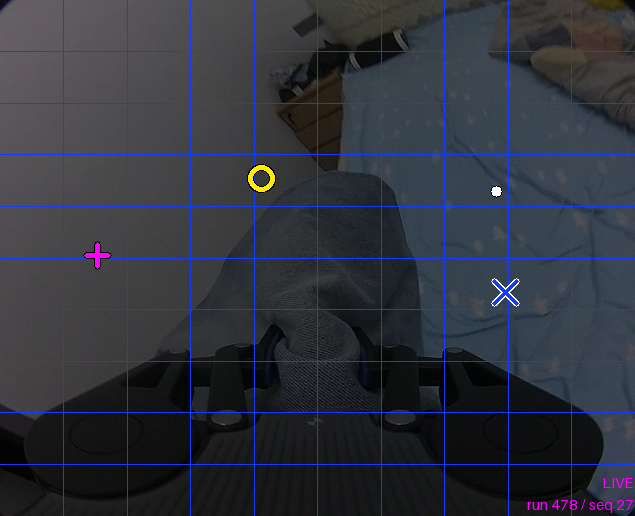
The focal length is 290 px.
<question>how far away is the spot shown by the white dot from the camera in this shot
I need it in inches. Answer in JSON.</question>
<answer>{"result_in": 21.0}</answer>
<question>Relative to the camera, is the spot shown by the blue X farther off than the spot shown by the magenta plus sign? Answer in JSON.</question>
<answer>{"result": false}</answer>
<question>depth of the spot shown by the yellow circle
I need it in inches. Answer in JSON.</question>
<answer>{"result_in": 49.3}</answer>
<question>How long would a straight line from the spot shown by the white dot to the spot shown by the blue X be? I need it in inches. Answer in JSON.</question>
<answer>{"result_in": 9.0}</answer>
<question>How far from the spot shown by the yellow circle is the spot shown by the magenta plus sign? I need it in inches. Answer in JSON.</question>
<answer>{"result_in": 30.9}</answer>
